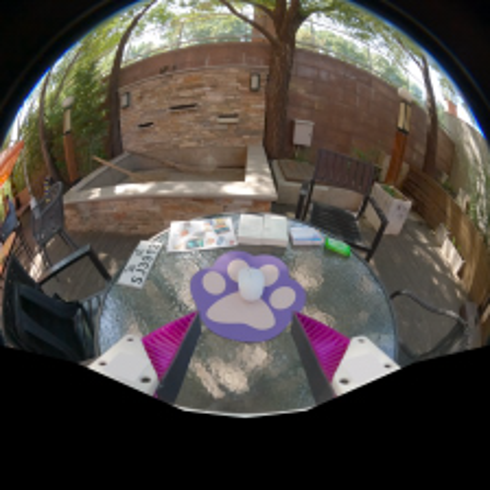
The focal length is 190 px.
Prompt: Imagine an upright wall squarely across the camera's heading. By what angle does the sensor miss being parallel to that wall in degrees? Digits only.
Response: 43

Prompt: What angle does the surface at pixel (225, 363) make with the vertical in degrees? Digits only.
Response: 90

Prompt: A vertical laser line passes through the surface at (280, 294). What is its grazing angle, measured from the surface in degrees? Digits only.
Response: 87

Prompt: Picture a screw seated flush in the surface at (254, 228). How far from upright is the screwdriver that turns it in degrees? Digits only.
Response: 1

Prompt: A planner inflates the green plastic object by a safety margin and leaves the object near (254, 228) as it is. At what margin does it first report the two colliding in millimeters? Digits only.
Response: 123

